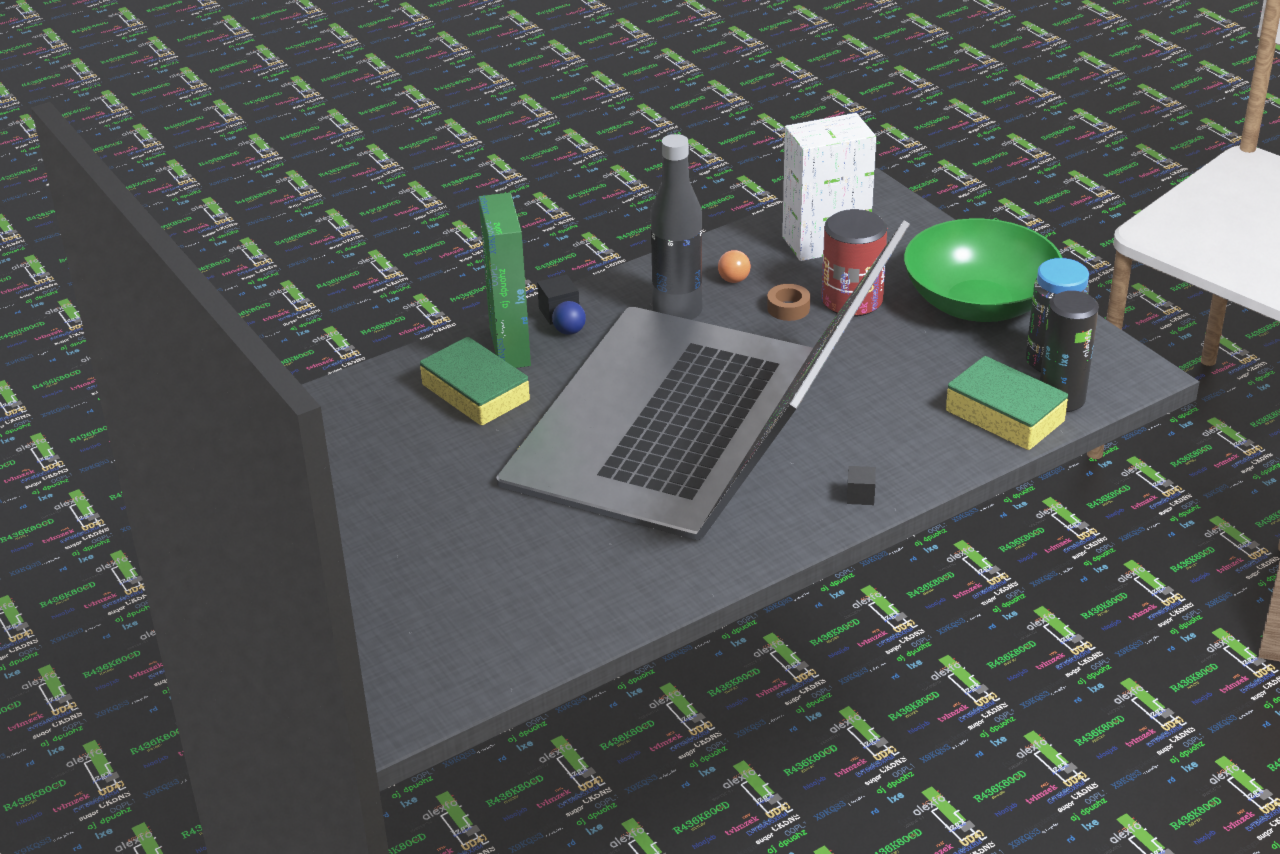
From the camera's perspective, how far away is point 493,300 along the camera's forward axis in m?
2.270

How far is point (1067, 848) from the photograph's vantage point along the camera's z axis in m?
2.859

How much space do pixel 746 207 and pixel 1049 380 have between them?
2094 mm

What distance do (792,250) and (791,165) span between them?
0.117m

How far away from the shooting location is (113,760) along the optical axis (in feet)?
9.967

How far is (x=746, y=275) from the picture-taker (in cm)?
244.4

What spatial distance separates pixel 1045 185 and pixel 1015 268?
1931 millimetres

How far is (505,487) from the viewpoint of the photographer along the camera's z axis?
214.9cm

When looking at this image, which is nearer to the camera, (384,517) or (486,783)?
(384,517)

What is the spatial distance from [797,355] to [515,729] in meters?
1.005

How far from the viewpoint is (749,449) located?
216.4 cm

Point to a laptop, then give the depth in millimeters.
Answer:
(671,416), 2227 millimeters

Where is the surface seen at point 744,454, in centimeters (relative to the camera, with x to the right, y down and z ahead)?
(11.4, 3.0, 217.2)

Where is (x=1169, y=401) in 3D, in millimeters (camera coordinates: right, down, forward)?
(601, -29, 2265)

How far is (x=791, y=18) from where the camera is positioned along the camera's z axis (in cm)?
495.5

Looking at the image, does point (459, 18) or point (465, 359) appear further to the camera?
point (459, 18)

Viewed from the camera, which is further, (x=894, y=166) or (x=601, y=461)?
(x=894, y=166)

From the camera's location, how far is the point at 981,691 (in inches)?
122.42

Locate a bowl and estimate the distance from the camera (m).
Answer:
(978, 267), 2.455 m
